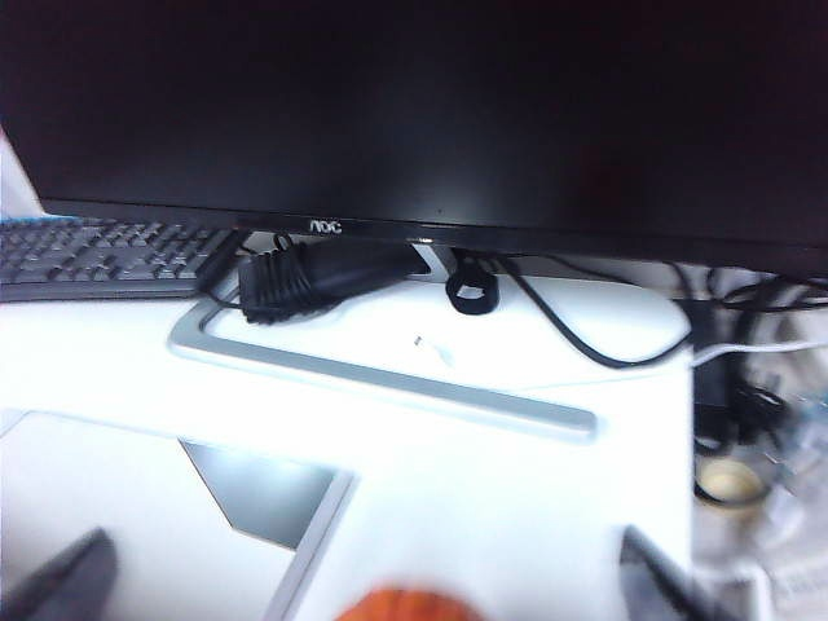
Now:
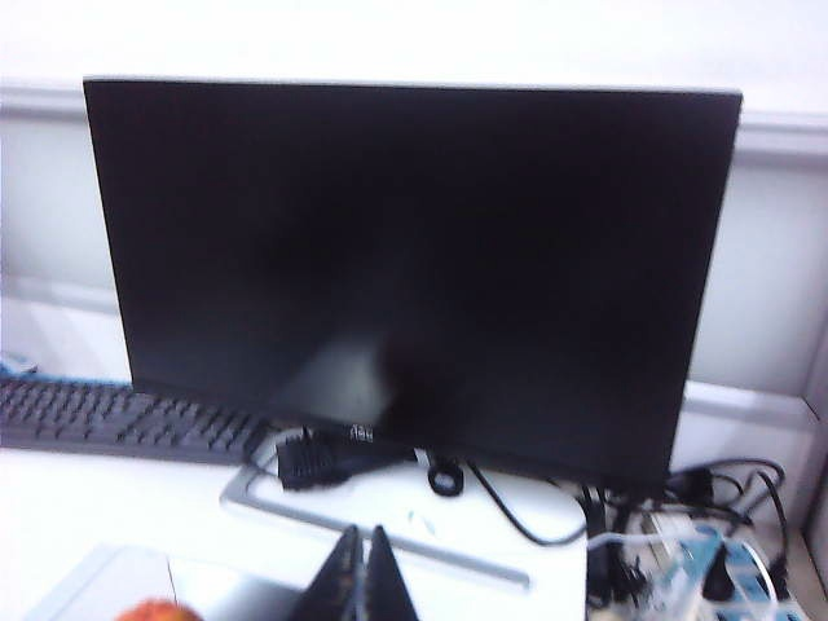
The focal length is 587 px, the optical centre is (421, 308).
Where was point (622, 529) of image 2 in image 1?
[746, 339]
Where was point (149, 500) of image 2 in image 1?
[80, 349]
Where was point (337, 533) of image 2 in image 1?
[313, 373]
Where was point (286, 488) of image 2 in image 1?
[252, 321]
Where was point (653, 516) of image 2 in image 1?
[799, 316]
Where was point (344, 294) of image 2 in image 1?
out of view
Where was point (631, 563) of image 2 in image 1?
[764, 386]
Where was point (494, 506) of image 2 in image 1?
[545, 320]
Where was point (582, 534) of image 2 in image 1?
[684, 348]
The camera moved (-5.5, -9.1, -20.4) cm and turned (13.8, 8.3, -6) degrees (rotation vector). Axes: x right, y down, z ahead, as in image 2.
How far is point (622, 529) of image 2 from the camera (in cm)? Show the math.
Match in image 1: (746, 339)
Lens distortion: small
With the camera's turn undone = (746, 339) rotated by (-13.8, -8.3, 6) degrees = (643, 508)
Shift in x = 643 − 622 = 21 px
Pixels from centre = 643 − 421 = 222 px
Depth = (focal length × move right − pixels from centre × move ahead) ÷ shift = (587 × (-5.5) − 222 × (-20.4)) ÷ 21 = (-3228.5 − (-4528.8)) ÷ 21 = 1300.3 ÷ 21 = 61.9 cm
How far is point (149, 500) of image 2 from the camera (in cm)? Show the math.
Match in image 1: (80, 349)
Lens distortion: small
With the camera's turn undone = (80, 349) rotated by (-13.8, -8.3, 6) degrees = (-75, 462)
Shift in x = -75 − 149 = -224 px
Pixels from centre = -75 − 421 = -496 px
Depth = (focal length × move right − pixels from centre × move ahead) ÷ shift = (587 × (-5.5) − (-496) × (-20.4)) ÷ (-224) = (-3228.5 − 10118.4) ÷ (-224) = -13346.9 ÷ (-224) = 59.6 cm
